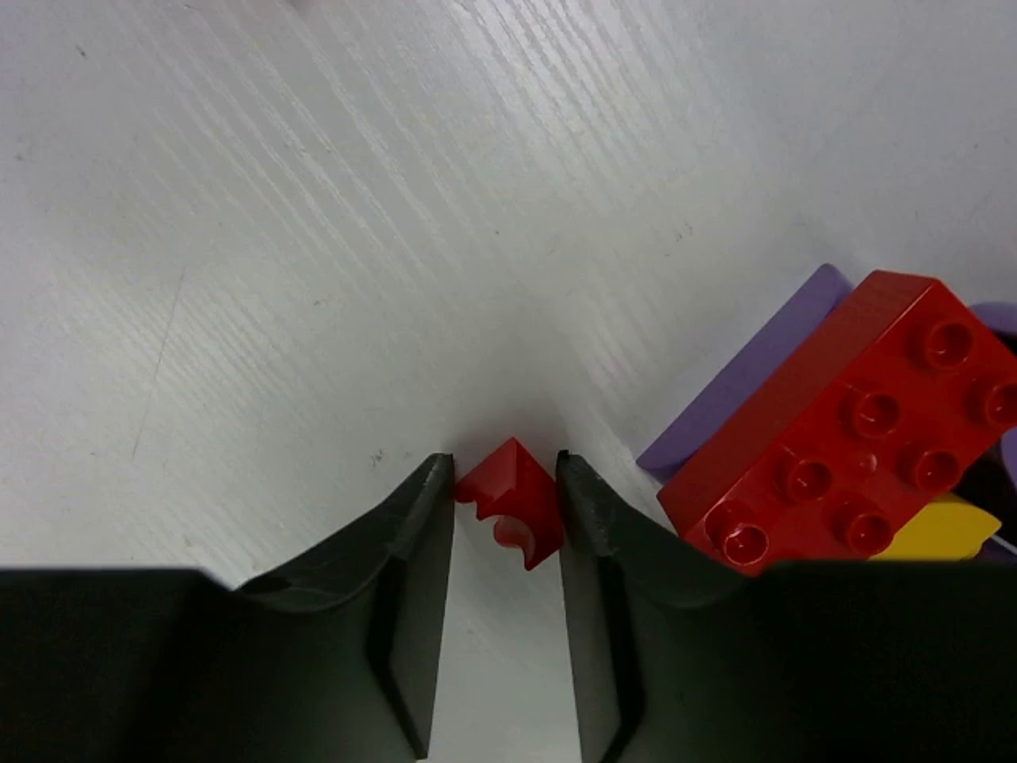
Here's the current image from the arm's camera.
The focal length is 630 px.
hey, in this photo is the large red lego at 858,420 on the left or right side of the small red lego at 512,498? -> right
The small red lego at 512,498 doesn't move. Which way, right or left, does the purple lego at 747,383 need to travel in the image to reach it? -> left
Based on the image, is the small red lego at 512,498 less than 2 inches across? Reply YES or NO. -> YES
